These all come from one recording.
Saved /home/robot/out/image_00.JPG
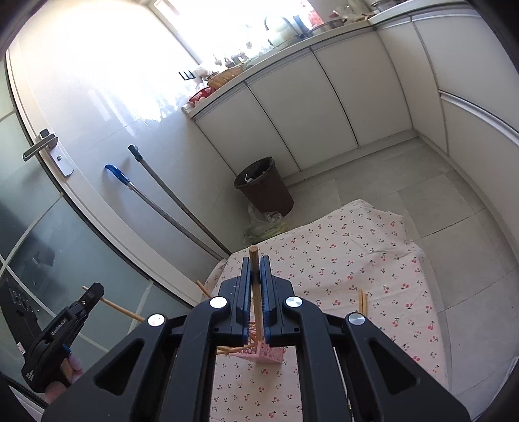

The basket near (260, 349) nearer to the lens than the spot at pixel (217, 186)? yes
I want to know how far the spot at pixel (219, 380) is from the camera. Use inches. 13.8
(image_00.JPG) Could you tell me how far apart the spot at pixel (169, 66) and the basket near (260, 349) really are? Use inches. 62.4
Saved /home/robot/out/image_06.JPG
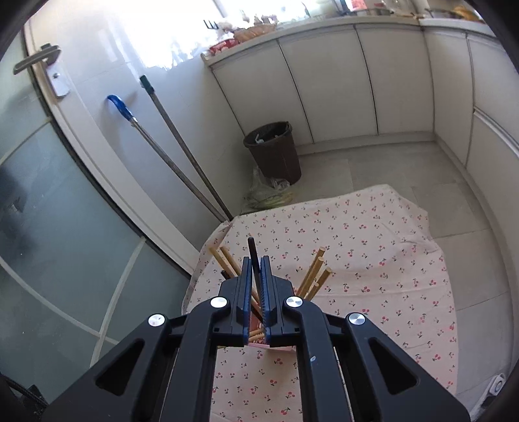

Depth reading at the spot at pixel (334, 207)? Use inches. 19.2
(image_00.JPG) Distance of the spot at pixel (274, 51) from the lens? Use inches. 42.5
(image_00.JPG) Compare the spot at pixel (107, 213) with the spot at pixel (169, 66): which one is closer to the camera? spot at pixel (107, 213)
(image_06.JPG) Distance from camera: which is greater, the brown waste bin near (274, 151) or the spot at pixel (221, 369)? brown waste bin near (274, 151)
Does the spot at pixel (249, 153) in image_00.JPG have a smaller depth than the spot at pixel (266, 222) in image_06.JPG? no
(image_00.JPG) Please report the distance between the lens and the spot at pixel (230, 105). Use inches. 39.3
